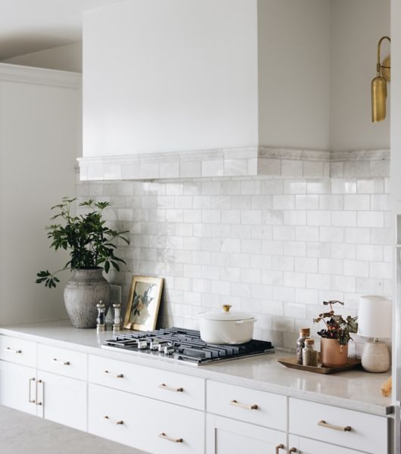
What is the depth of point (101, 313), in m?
4.473
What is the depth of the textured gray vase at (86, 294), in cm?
459.0
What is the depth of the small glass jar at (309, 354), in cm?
339.6
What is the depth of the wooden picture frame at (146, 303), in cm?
455.9
